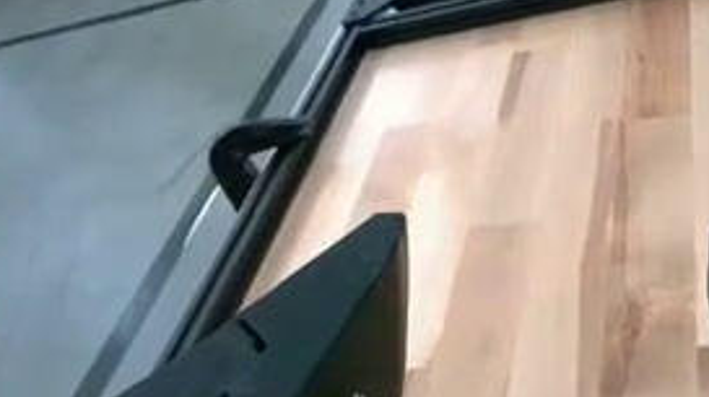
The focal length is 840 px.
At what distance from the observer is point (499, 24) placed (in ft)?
2.118

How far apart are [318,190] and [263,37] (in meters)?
2.487

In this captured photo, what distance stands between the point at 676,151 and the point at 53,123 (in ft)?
9.816

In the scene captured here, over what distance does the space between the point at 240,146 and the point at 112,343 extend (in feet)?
5.141

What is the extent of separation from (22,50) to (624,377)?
3915mm

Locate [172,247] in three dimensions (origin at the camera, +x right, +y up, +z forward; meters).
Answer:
(-0.448, -0.119, 2.262)

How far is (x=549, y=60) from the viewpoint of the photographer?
58.1 cm

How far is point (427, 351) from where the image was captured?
0.439m

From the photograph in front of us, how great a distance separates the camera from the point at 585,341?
399 millimetres

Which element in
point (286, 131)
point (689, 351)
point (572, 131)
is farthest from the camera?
point (286, 131)

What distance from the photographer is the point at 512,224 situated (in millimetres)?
478

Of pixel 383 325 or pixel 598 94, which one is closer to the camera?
pixel 383 325

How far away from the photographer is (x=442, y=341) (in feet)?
1.445

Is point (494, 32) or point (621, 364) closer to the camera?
point (621, 364)

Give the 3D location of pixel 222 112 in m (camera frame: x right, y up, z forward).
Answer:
(-0.398, 0.270, 2.694)

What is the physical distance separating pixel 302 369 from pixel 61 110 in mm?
3337

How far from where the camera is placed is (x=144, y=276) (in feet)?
7.318

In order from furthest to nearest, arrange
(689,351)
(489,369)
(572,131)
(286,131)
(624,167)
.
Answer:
1. (286,131)
2. (572,131)
3. (624,167)
4. (489,369)
5. (689,351)

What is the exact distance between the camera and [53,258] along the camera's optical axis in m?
2.486

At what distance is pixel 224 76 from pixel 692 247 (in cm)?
257.4

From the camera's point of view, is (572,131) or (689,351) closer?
(689,351)

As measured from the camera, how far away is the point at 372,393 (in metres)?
0.089

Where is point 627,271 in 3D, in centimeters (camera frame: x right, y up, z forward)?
(13.8, -3.7, 41.7)
